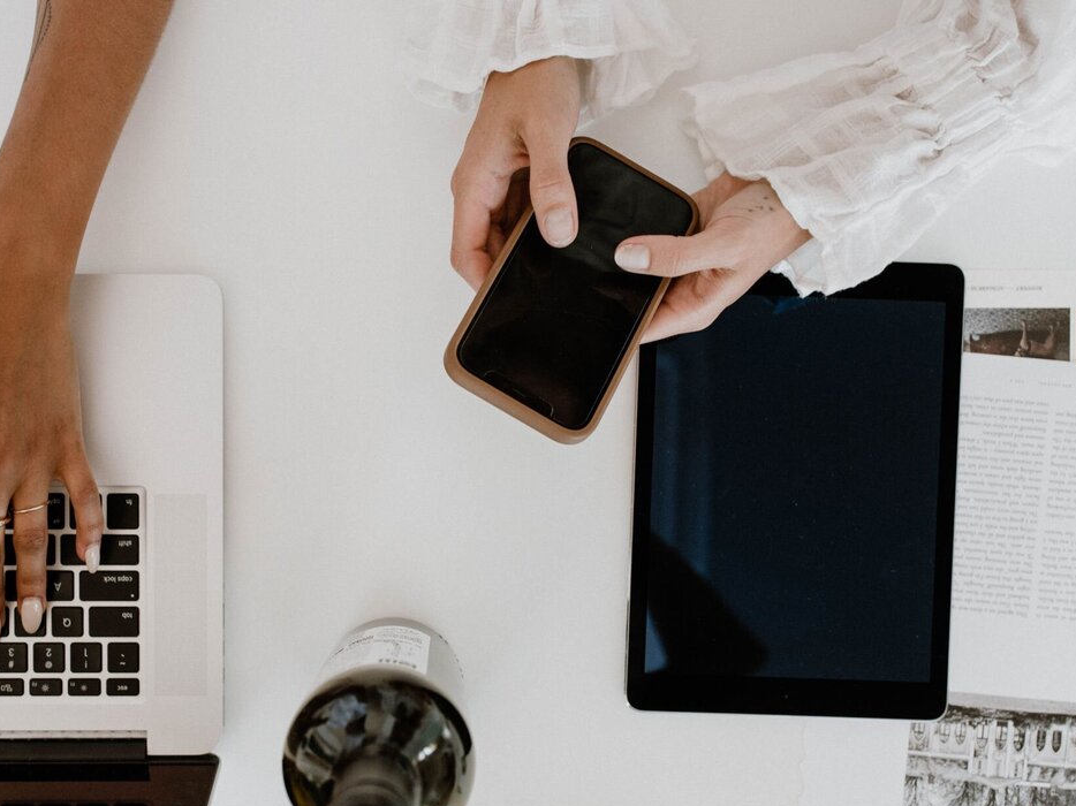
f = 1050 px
Estimate the real-world distance between the smartphone at [569, 302] and the tablet at [801, 504]. In millimetres, please. Number only.
183

I'd like the real length of the tan phone case at [486, 288], please. In millimetres, please. Number only.
137

real length of the smartphone at [569, 302] in millimetres? Number only.
138

